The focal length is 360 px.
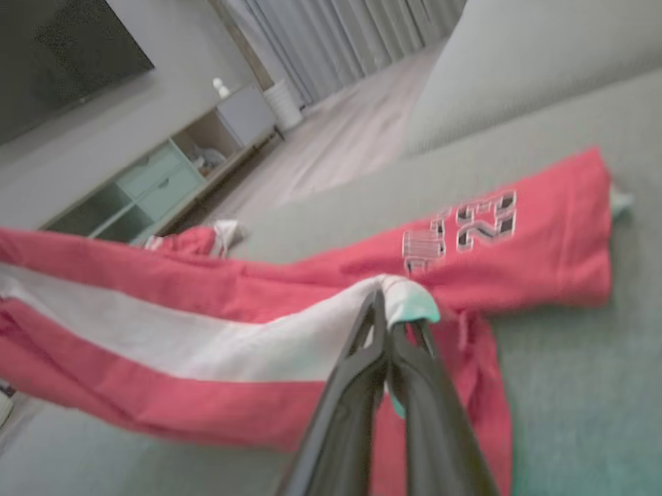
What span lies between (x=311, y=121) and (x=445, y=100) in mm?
2886

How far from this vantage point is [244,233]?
1.549 ft

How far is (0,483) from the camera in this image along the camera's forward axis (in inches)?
14.18

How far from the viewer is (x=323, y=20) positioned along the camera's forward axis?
357.8cm

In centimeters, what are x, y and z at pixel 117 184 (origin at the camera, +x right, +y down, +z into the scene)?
(-110.7, -32.7, 210.2)

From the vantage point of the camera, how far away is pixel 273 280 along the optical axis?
207 millimetres

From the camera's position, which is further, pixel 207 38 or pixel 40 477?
pixel 207 38

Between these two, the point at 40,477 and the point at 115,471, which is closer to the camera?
the point at 115,471

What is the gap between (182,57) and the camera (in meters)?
3.020

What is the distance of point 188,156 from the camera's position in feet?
9.041

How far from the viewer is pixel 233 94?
9.384ft

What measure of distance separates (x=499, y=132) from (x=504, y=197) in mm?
163

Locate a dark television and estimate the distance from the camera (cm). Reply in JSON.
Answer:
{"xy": [9, 44], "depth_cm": 206.4}

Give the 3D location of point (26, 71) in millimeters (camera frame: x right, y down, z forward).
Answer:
(-1560, -907, 2105)

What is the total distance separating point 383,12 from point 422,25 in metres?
0.371

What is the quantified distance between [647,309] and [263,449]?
0.185 metres

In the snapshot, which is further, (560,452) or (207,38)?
(207,38)

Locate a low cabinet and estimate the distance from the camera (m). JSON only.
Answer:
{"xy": [157, 177], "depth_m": 2.276}

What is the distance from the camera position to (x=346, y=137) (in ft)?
7.301
